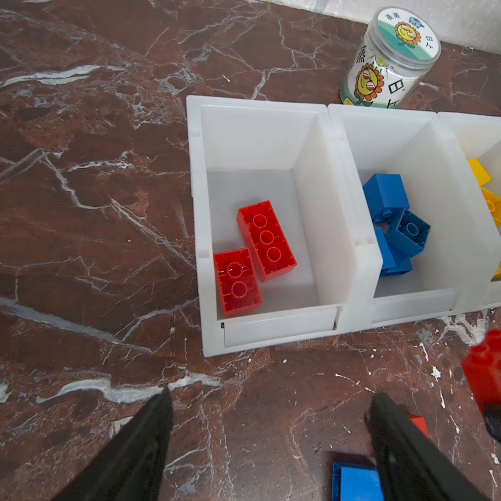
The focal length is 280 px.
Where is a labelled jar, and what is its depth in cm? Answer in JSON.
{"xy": [388, 56], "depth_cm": 30.0}
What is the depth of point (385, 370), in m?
0.262
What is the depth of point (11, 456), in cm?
18.5
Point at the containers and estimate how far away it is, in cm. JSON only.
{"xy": [261, 108], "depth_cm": 23.2}
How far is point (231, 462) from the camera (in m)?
0.211
